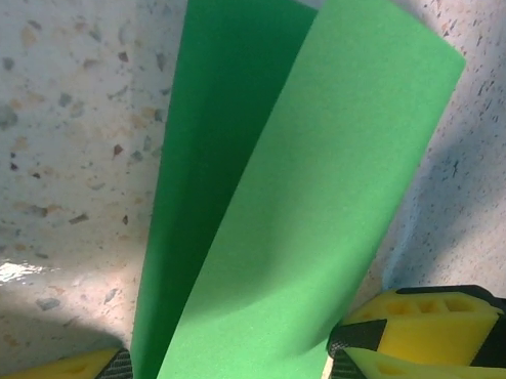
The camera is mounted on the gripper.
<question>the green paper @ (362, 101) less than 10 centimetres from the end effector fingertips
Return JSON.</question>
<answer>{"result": true}</answer>
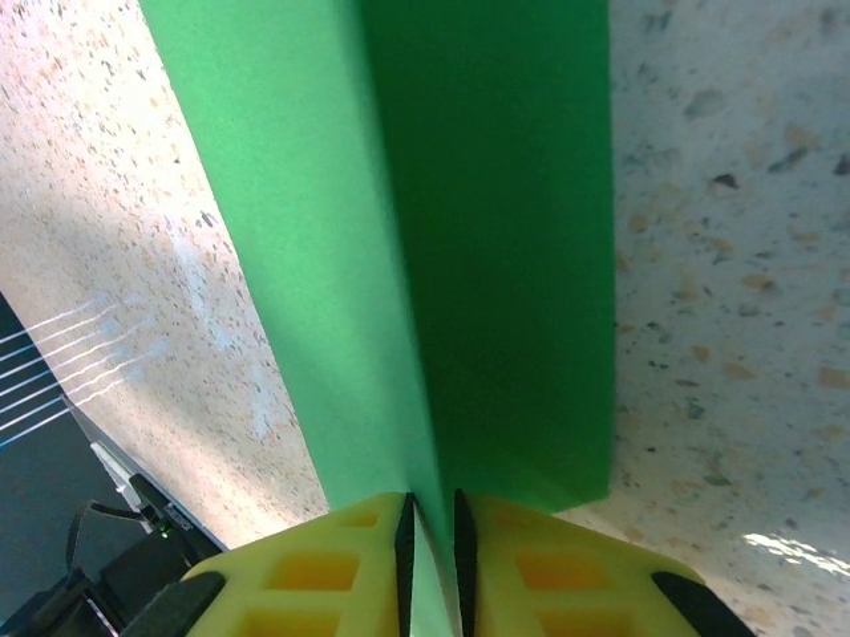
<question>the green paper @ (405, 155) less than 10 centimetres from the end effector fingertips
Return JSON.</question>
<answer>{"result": true}</answer>
